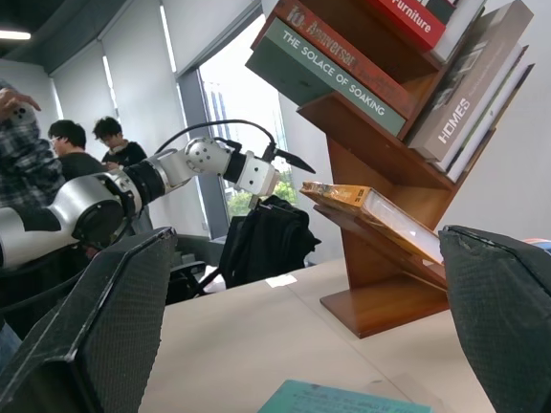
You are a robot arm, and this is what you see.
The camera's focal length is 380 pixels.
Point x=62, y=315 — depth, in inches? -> 2.5 inches
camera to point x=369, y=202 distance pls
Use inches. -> 17.1 inches
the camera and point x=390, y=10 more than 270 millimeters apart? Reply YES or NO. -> YES
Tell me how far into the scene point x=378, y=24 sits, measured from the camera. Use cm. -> 47.4 centimeters
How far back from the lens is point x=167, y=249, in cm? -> 9.8 centimeters
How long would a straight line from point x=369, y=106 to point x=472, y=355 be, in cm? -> 42.5 centimeters
